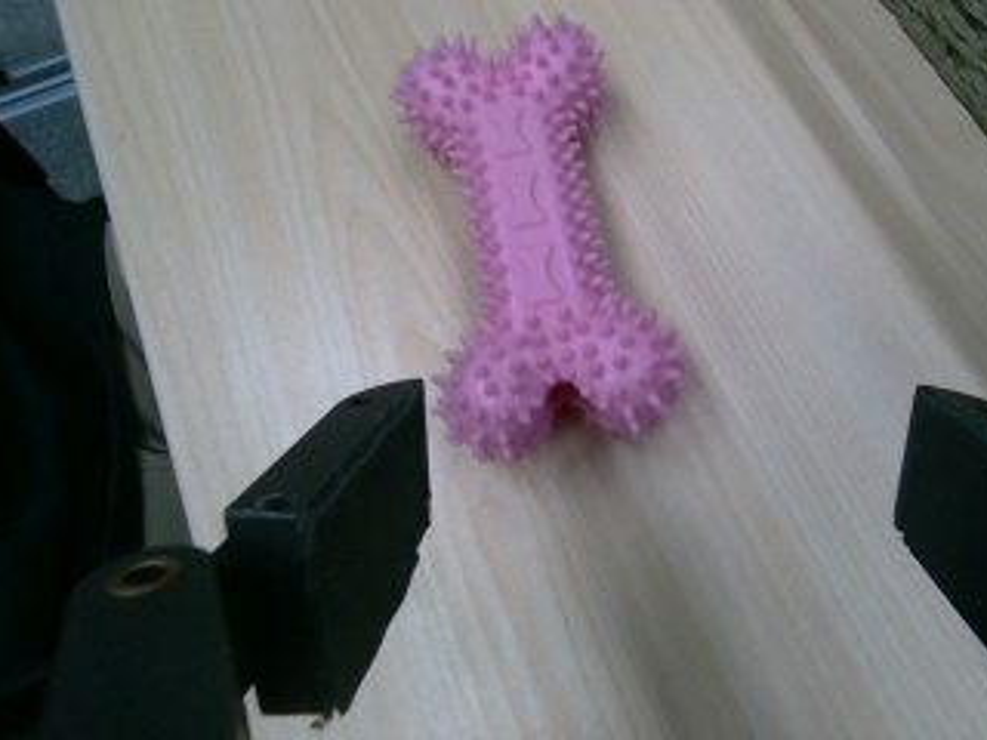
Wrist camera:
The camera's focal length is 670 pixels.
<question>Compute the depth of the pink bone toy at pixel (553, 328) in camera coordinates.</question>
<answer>152 mm.</answer>
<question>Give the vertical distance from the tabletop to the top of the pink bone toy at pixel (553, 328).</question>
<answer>It reaches 30 mm.</answer>
